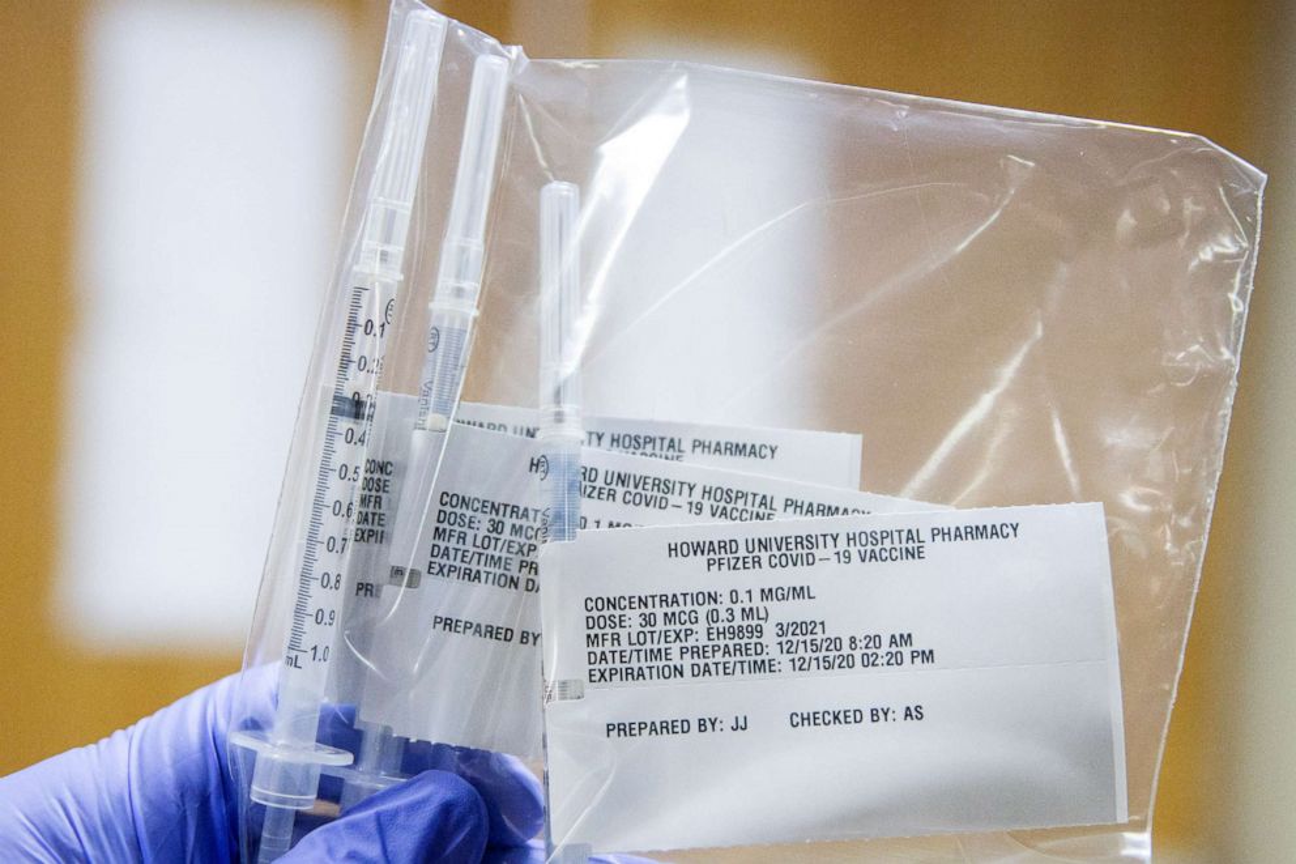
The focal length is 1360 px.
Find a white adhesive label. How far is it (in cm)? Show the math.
Position in the image: (831, 677)
Edge pixels: (549, 701), (1117, 662)
Size in pixels = sqrt((1117 - 549)^2 + (701 - 662)^2) = 569 px
Actual size: about 8.5 cm
Distance from the camera = focal length * actual size / size in pixels = 1360 * 8.5 / 569 = 20.3 cm
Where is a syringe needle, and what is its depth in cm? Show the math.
Position in the image: (463, 247)
Edge pixels: (434, 428), (494, 59)
Size in pixels = sqrt((494 - 434)^2 + (428 - 59)^2) = 374 px
Actual size: about 5.9 cm
Distance from the camera = focal length * actual size / size in pixels = 1360 * 5.9 / 374 = 21.5 cm
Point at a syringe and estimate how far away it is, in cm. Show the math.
Position in the image: (342, 442)
Edge pixels: (271, 860), (421, 11)
Size in pixels = sqrt((421 - 271)^2 + (860 - 11)^2) = 862 px
Actual size: about 13.4 cm
Distance from the camera = focal length * actual size / size in pixels = 1360 * 13.4 / 862 = 21.1 cm
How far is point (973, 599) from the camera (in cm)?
20.3
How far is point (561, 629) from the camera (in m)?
0.20
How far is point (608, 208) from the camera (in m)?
0.22
